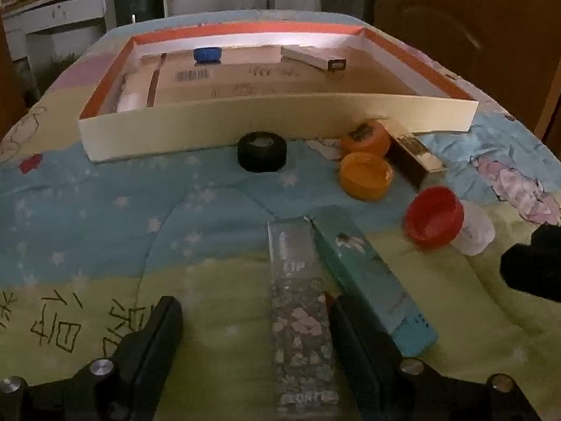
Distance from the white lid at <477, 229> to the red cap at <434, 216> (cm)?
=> 3.2 cm
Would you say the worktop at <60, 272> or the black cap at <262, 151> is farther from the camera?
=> the black cap
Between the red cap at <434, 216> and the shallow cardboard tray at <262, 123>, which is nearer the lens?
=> the red cap
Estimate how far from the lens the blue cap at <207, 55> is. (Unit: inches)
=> 12.1 in
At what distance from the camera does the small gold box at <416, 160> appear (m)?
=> 0.173 m
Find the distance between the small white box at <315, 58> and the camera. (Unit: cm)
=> 29.3 cm
